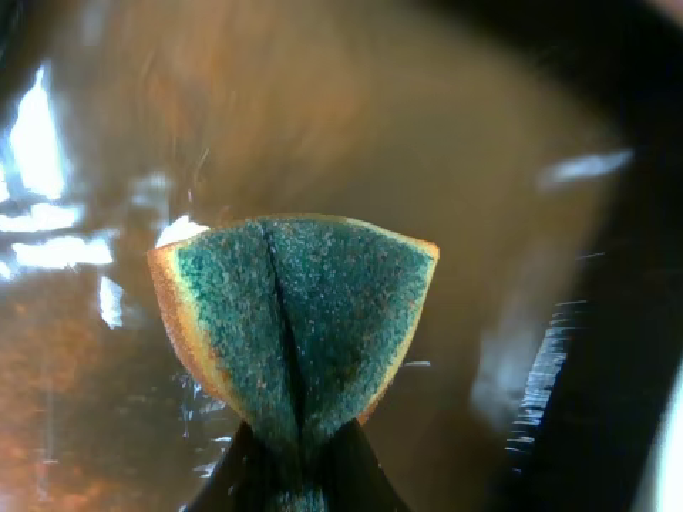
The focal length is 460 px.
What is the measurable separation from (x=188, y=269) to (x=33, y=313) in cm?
5.2

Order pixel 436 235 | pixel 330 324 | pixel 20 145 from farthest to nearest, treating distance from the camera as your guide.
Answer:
pixel 436 235, pixel 20 145, pixel 330 324

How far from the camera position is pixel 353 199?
0.409 feet

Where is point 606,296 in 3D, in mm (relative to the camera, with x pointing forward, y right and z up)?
(142, 78, -12)

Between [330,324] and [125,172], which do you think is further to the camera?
[125,172]

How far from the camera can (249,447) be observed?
0.226ft

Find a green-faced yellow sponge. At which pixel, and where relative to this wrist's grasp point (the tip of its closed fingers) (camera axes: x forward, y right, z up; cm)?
(295, 313), offset (-1.7, 0.1, 2.5)

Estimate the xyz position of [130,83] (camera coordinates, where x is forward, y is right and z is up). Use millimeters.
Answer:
(106, -51, 41)

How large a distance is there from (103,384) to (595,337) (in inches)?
5.31

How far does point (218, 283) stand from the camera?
0.076 meters

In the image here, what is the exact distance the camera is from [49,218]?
3.97 inches

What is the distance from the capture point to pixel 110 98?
105 mm

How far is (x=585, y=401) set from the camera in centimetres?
13.4

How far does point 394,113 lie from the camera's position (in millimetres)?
128

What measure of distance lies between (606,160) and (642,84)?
2.3 centimetres

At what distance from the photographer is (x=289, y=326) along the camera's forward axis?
3.02 inches

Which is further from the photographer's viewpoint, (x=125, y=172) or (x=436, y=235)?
(x=436, y=235)
